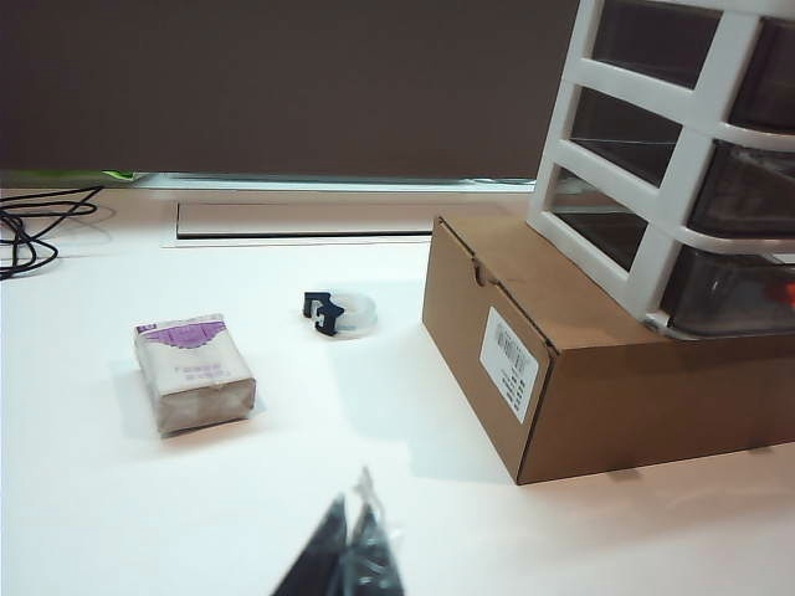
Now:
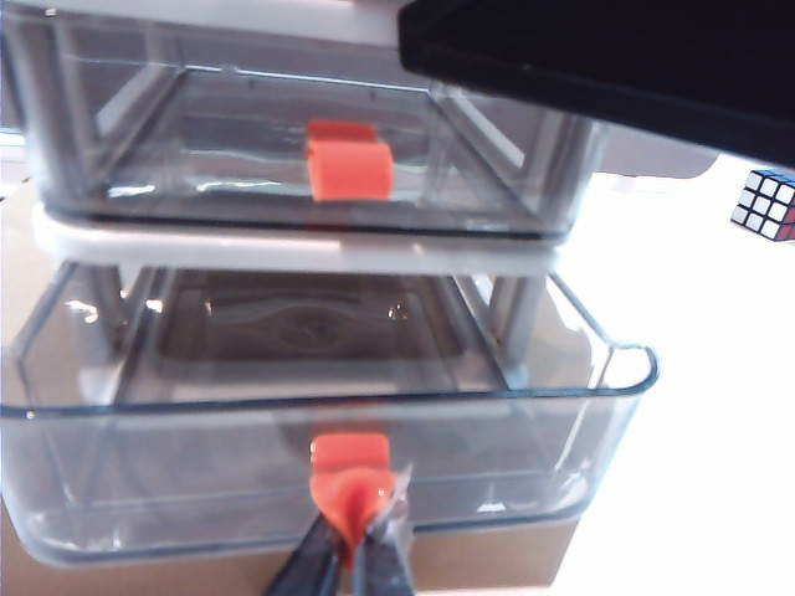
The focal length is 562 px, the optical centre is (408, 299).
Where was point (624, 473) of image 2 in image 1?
out of view
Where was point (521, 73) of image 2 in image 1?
out of view
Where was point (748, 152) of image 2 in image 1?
moved
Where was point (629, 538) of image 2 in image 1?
out of view
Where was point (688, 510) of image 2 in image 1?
out of view
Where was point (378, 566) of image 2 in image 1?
on the gripper
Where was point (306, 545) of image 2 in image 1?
on the gripper
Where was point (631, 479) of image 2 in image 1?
out of view
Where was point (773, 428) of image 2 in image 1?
out of view
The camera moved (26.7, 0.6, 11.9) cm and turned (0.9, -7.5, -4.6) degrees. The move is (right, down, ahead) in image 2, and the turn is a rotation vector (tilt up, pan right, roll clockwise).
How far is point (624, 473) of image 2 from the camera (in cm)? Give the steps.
Same point in image 1: out of view, so can't triangulate
Depth ≈ 29.2 cm
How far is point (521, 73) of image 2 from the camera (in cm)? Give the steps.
Same point in image 1: out of view, so can't triangulate
Depth ≈ 9.6 cm
